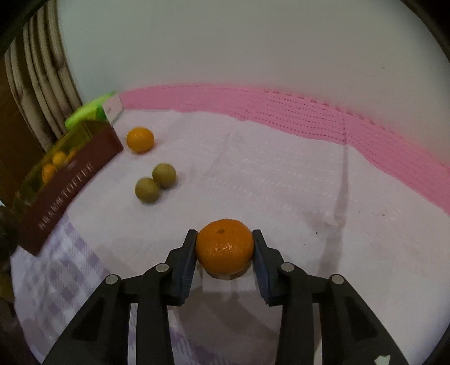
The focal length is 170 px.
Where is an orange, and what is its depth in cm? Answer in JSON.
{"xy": [224, 245], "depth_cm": 9.3}
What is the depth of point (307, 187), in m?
0.146
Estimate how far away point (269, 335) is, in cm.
7.7
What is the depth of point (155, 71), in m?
0.397
